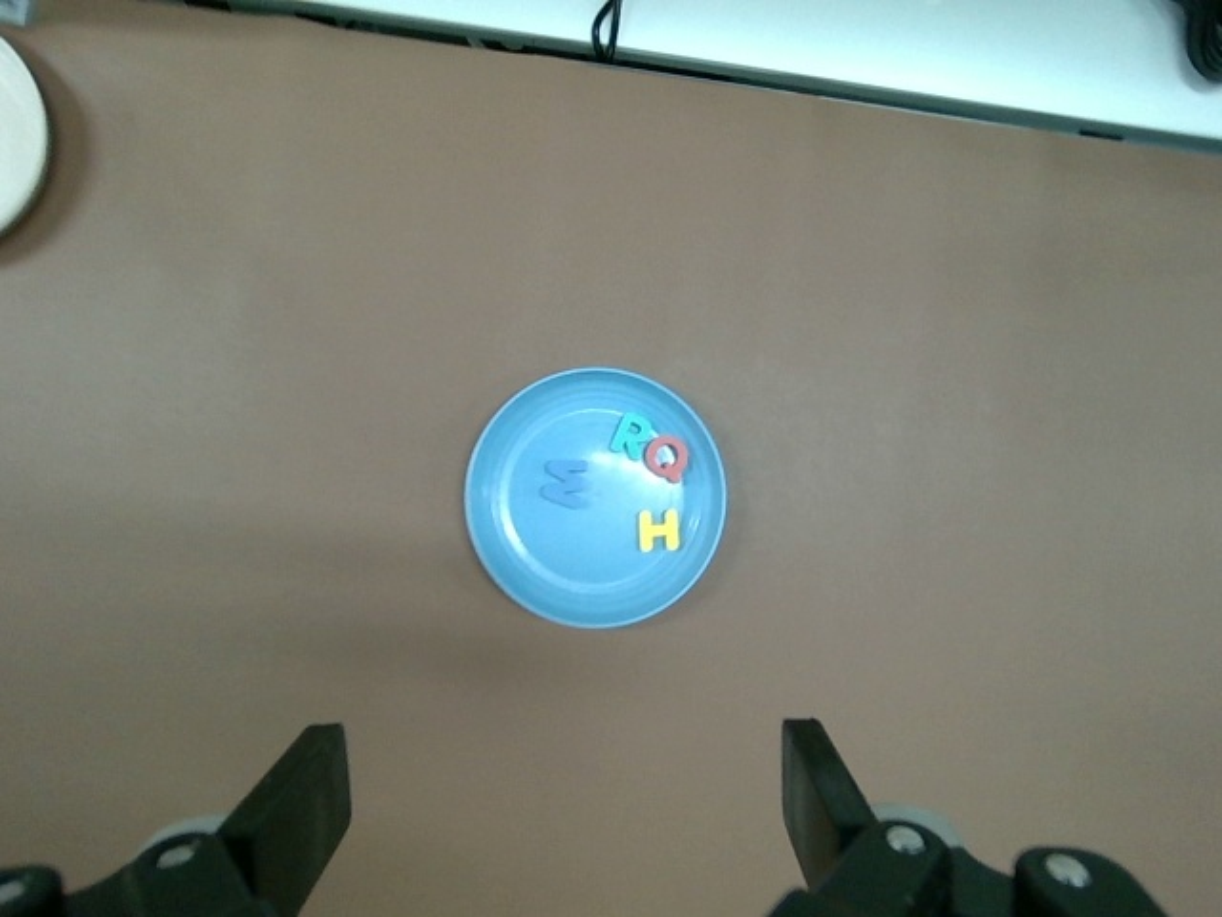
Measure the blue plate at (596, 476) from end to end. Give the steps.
True span ≈ 19.6 cm
Opposite edges: (466, 498), (726, 498)
Span in the image = 726 − 466 = 260 px
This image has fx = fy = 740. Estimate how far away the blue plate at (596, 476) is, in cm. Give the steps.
Distance from the camera = focal length × true span / span in the image = 740 × 19.6 / 260 = 55.8 cm
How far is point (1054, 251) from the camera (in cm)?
59.2
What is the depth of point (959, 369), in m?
0.588
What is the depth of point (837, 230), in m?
0.591
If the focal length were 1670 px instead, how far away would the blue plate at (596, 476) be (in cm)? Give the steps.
Distance from the camera = focal length × true span / span in the image = 1670 × 19.6 / 260 = 125.9 cm
